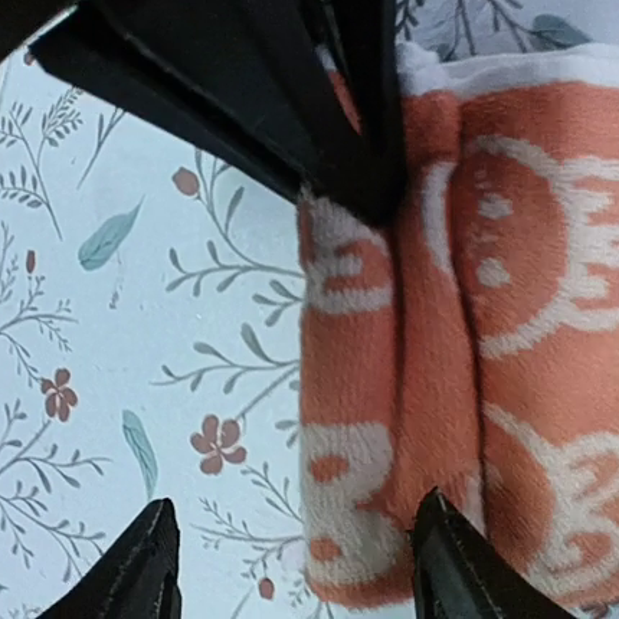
How far forward of the tool tip is the towel @ x=526, y=349, along the tool axis? Reply in plain English.
Answer: Something like 1.4 cm.
Is the floral cloth @ x=133, y=284 left or right of the gripper, and by how much? Reply in plain English.
Answer: 5.0 cm to the left, approximately.
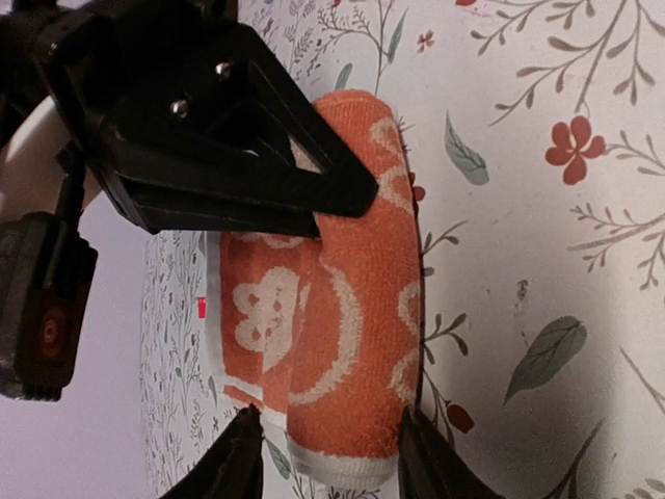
How far forward of the tool tip is the towel @ x=315, y=319, along the tool axis? Reply in plain English.
Answer: Something like 2.2 cm.
Is the towel @ x=315, y=319 left or right of the gripper, and by how much? Reply in plain English.
Answer: 0.5 cm to the left, approximately.
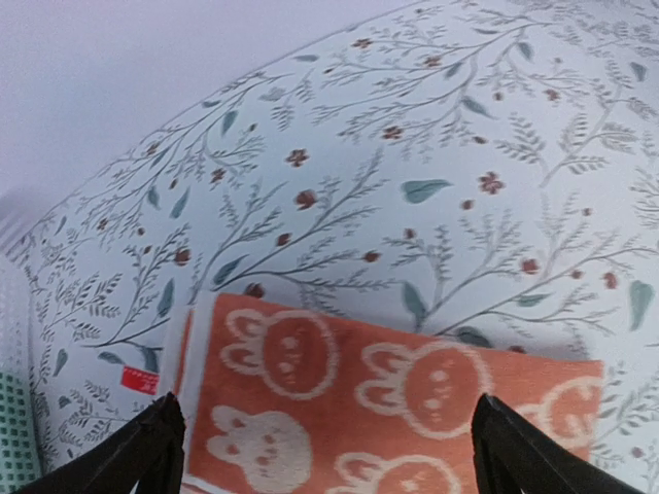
How far forward of the tool tip is the small red label @ x=142, y=381, along the tool axis? Reply in plain English.
Answer: Something like 9.3 cm.
Is the small red label @ x=142, y=381 left or right of the gripper, and by how much? Reply in plain English.
Answer: 13.6 cm to the left, approximately.
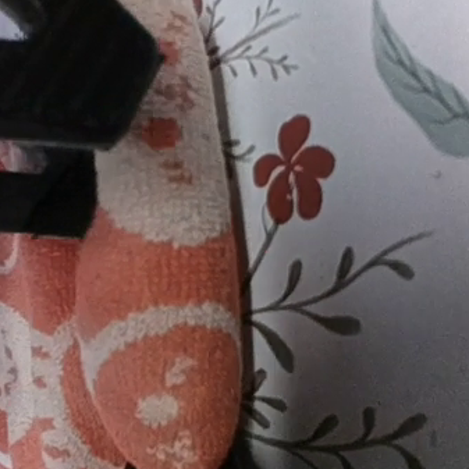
How far forward of the tool tip is the floral cloth @ x=419, y=57, along the tool axis? Reply in plain English.
Answer: Something like 0.7 cm.
Is the floral cloth @ x=419, y=57 left or right of the gripper, and by how much? Reply in plain English.
Answer: 3.6 cm to the right, approximately.
